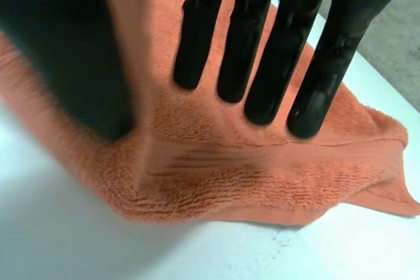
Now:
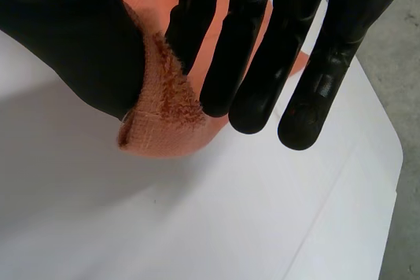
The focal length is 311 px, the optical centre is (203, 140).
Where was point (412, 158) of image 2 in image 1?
out of view
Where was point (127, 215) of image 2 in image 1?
out of view
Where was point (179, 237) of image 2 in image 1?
out of view
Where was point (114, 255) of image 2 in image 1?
out of view
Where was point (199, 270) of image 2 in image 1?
out of view
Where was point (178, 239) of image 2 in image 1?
out of view
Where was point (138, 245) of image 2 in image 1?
out of view
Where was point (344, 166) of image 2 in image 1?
out of view
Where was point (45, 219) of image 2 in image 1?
out of view
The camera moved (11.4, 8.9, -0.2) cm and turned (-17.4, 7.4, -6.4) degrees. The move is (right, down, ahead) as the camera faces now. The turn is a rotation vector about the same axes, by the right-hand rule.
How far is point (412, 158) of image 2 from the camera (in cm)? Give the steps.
In image 1: out of view, so can't triangulate
Depth ~ 64.3 cm
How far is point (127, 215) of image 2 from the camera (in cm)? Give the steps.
In image 1: out of view, so can't triangulate
Depth ~ 19.1 cm
